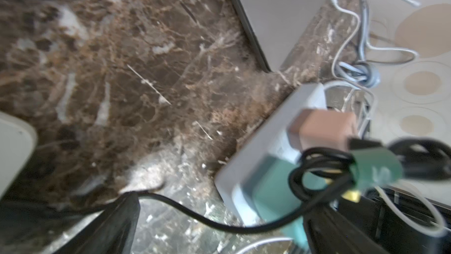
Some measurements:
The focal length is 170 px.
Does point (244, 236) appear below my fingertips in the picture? yes
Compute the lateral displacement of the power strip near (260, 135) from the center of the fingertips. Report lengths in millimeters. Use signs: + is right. 43
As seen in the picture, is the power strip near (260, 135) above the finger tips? yes
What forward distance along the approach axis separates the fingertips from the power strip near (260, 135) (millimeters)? 74
